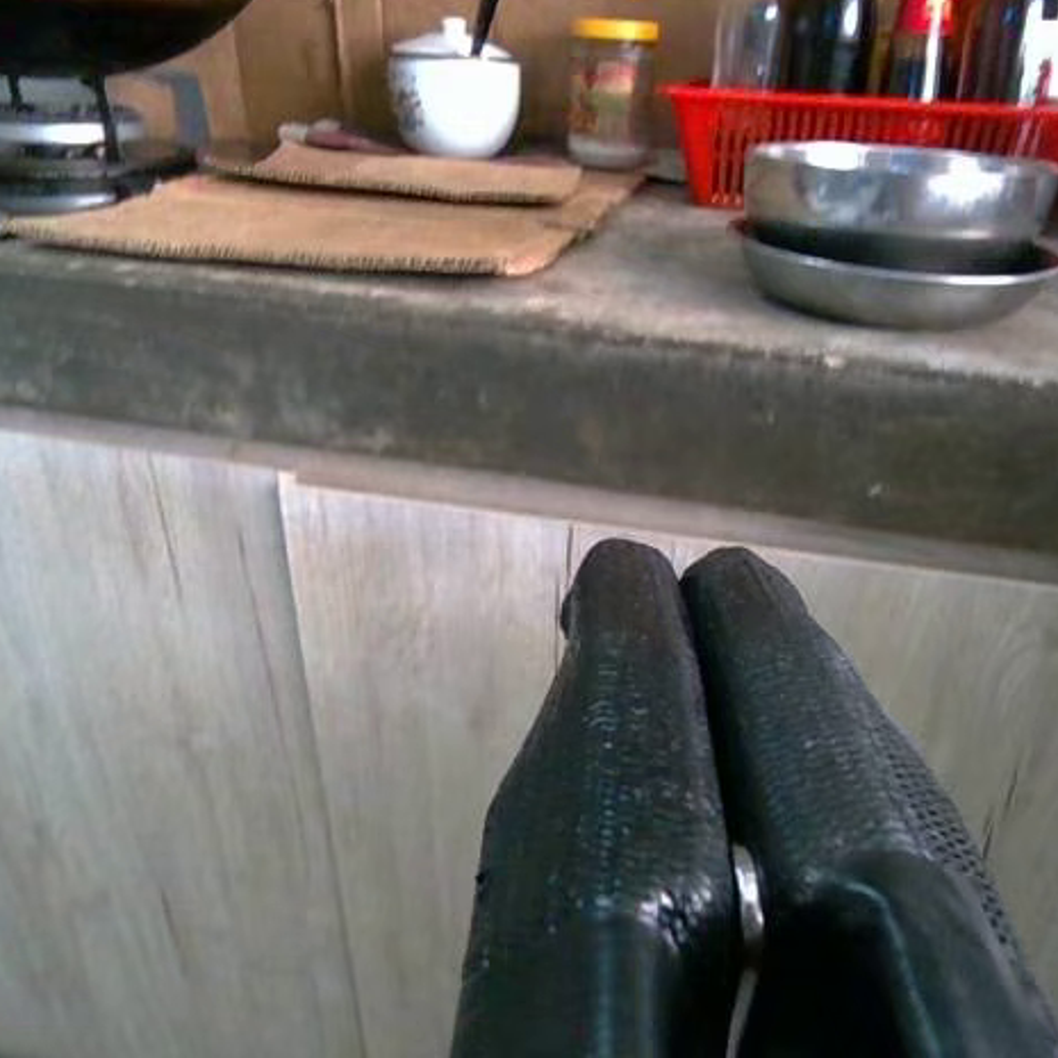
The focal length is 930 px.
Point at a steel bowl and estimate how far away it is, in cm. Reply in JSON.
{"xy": [929, 210], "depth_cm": 39.3}
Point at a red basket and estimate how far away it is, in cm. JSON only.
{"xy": [722, 124], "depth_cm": 65.2}
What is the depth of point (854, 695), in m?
0.070
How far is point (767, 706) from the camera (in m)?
0.068
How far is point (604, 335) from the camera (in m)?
0.394
